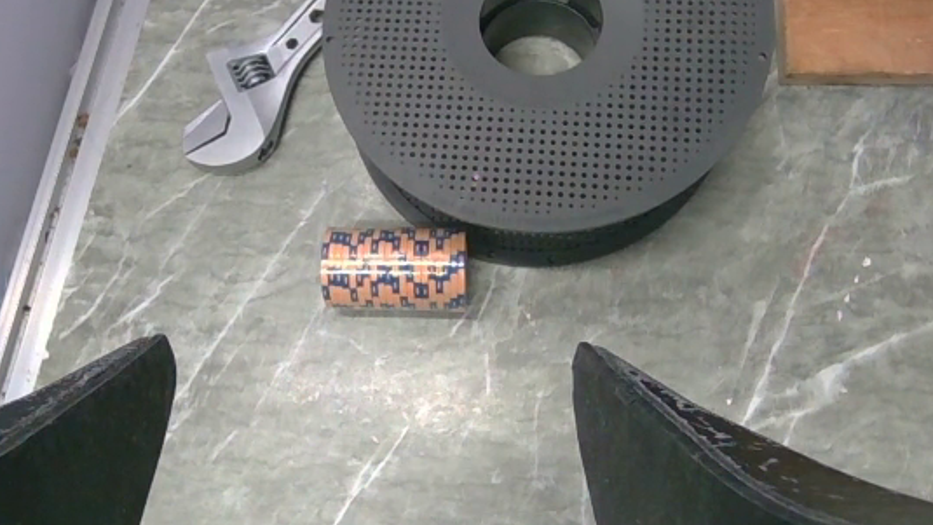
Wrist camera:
The dark perforated spool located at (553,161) lies roughly 7.7 in from the fingertips.
